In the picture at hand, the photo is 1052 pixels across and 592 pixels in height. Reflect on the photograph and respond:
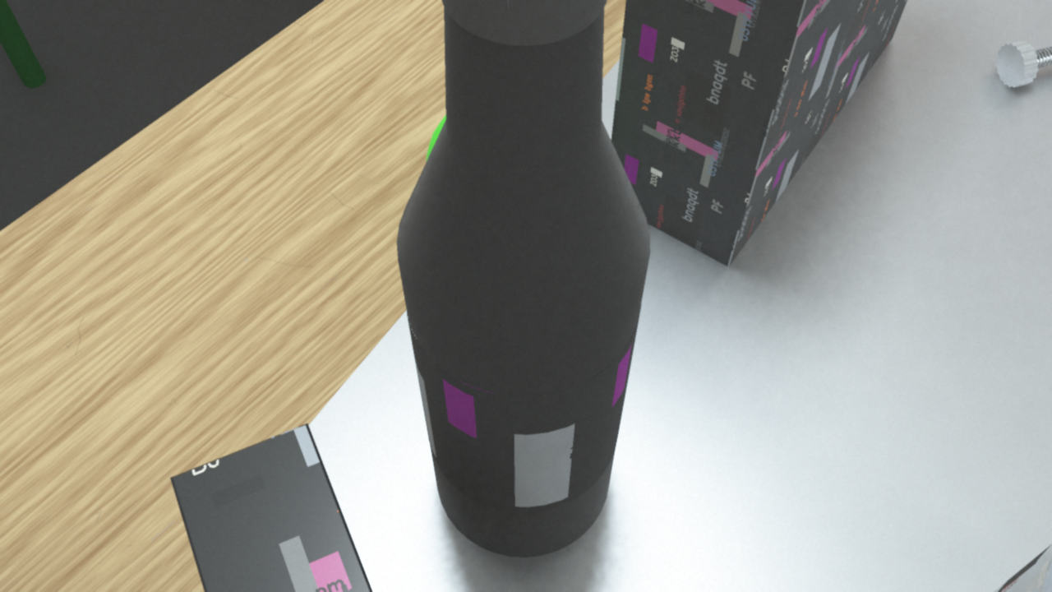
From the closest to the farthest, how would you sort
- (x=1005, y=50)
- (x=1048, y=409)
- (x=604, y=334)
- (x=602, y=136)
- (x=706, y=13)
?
(x=602, y=136) → (x=604, y=334) → (x=706, y=13) → (x=1048, y=409) → (x=1005, y=50)

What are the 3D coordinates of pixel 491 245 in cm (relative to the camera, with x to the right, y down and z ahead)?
(-0.7, -1.0, 21.9)

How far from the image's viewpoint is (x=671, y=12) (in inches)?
13.18

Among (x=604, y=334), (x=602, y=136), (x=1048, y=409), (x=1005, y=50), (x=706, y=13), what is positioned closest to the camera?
(x=602, y=136)

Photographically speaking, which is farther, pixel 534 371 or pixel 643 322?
pixel 643 322

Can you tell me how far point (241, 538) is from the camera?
25.8 cm

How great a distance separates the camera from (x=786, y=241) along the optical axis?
421mm

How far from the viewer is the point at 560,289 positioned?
22.6cm

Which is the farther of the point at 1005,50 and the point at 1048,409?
the point at 1005,50

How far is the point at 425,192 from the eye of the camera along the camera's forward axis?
22.9 cm

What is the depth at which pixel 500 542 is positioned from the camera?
341 millimetres

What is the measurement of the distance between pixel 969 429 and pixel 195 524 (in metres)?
0.265

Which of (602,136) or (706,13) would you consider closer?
(602,136)

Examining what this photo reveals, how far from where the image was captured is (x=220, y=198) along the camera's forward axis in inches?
17.02

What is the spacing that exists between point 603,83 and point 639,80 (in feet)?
0.336

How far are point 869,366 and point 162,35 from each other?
1.165 meters

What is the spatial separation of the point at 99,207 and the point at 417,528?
7.56 inches

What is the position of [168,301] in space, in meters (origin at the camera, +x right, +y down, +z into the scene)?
(-0.136, 0.002, 0.405)

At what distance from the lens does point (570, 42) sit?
18.3 centimetres

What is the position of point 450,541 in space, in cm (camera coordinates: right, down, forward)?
(-2.5, 8.2, 35.4)

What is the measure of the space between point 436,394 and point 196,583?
0.130 metres

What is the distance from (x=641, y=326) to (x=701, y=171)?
6.2 centimetres

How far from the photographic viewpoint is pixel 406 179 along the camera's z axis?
43.8 cm
